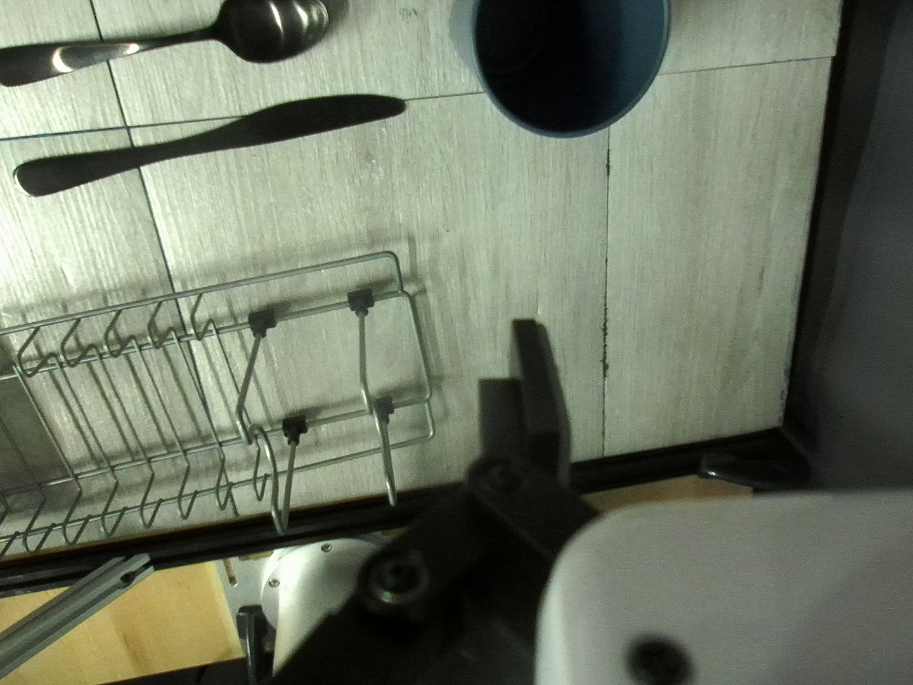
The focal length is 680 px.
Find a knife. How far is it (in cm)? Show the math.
Location: (205, 143)
Endpoints: (18, 182), (394, 97)
Size in the image = sqrt((394 - 18)^2 + (182 - 97)^2) = 385 px
Actual size: about 23.4 cm
Depth = focal length * actual size / size in the image = 680 * 23.4 / 385 = 41.3 cm
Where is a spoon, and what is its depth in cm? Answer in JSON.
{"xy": [265, 30], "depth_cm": 39.4}
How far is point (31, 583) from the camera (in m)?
0.530
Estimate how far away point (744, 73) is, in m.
0.462
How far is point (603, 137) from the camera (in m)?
0.464
